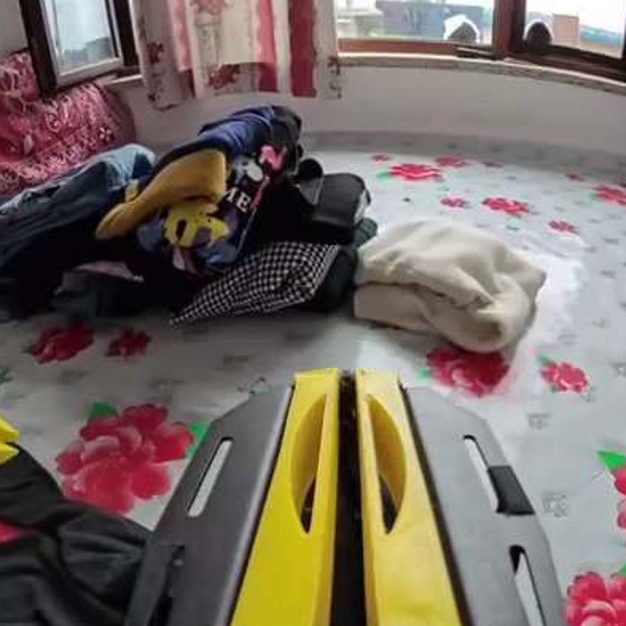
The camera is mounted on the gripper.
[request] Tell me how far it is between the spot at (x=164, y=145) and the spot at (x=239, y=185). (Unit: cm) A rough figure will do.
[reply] Looks like 144 centimeters.
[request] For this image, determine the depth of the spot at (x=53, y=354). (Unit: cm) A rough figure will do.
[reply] Its depth is about 71 centimeters.
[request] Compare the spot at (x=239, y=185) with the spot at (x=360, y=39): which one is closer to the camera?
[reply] The nearer one is the spot at (x=239, y=185).
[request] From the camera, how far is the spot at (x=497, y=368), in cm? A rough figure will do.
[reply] 61 centimeters from the camera.
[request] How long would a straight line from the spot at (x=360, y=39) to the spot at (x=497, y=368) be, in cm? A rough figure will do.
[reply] I get 160 centimeters.
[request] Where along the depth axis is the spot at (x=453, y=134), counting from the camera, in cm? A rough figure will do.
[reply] Roughly 159 centimeters from the viewpoint.
